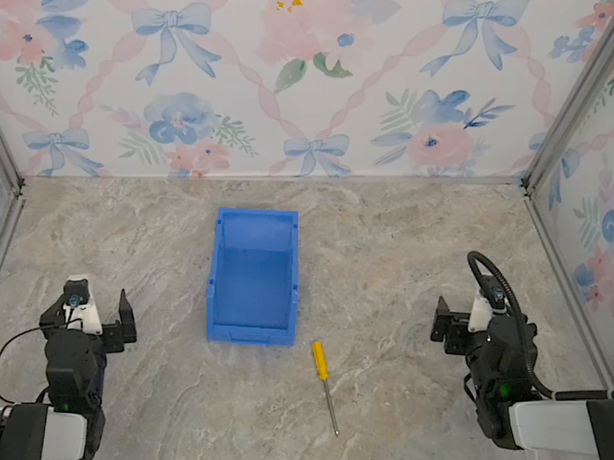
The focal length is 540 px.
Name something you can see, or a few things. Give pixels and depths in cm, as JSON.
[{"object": "blue plastic bin", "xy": [255, 276], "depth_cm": 107.2}]
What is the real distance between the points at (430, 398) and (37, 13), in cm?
95.3
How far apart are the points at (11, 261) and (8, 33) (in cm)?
43.4
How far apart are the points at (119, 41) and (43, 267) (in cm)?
46.1
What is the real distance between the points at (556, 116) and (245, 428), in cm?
88.7
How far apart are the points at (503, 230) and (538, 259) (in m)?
0.088
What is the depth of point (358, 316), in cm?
101.4
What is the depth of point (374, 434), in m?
0.877
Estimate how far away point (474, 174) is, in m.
1.250
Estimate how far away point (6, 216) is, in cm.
122.0
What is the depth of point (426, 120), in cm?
114.7
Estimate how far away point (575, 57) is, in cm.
102.1
